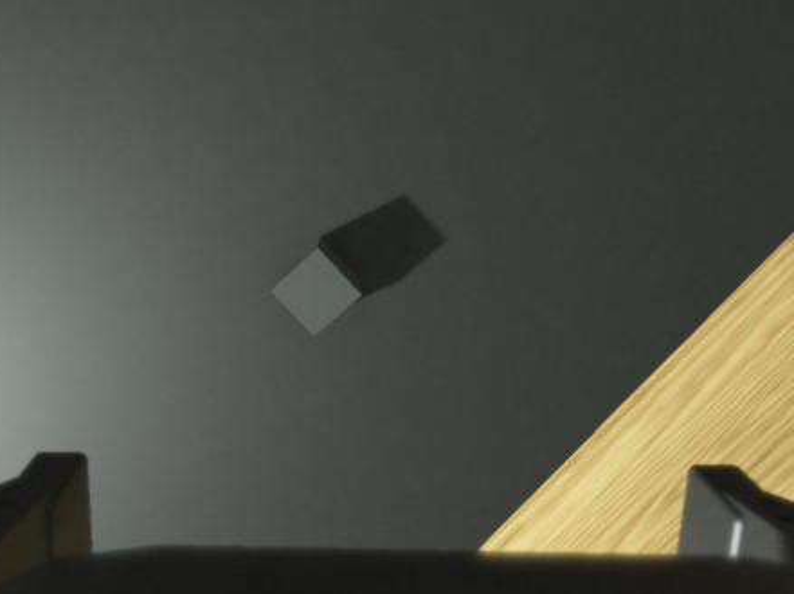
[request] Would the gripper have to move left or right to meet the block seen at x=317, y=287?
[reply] Left.
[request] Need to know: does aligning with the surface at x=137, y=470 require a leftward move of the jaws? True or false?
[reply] True.
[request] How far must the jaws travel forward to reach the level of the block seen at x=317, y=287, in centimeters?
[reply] About 22.1 centimeters.
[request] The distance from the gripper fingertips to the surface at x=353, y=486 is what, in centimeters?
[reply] About 28.2 centimeters.
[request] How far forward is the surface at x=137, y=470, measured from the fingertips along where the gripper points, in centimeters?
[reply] About 24.9 centimeters.
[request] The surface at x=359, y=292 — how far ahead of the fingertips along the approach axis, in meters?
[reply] About 0.220 meters.
